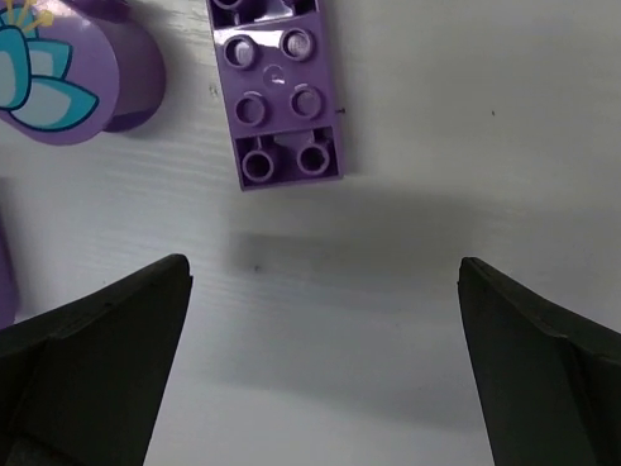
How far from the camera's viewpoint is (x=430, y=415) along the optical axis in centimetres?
19.0

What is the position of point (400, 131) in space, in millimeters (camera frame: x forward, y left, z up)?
(157, -29, 33)

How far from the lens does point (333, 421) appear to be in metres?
0.20

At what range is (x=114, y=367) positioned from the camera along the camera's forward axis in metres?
0.11

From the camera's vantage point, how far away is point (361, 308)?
0.18 metres

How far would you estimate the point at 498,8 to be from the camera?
14.2 centimetres

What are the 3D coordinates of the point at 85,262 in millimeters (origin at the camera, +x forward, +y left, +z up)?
(186, 82, -11)

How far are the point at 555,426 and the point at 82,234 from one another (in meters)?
0.16

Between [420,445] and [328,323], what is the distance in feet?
0.20

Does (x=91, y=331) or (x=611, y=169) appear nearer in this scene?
(x=91, y=331)

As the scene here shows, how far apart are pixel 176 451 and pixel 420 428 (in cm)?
9.9

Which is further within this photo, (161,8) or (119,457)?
(161,8)

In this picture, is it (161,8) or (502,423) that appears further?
(161,8)

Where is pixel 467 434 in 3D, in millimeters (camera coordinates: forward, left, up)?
(191, -60, -77)

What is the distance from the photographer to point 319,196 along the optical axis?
0.17 meters

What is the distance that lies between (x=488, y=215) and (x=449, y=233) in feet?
0.05

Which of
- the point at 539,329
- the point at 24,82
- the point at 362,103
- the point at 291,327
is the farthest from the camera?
the point at 291,327

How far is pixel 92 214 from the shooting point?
179 millimetres

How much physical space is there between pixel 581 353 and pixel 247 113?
105 millimetres

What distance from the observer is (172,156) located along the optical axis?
0.17 m

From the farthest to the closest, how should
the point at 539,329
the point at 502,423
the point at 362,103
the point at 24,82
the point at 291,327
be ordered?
the point at 291,327, the point at 362,103, the point at 24,82, the point at 502,423, the point at 539,329

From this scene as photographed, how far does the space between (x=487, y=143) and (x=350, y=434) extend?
0.12 meters

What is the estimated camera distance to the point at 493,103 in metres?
0.15
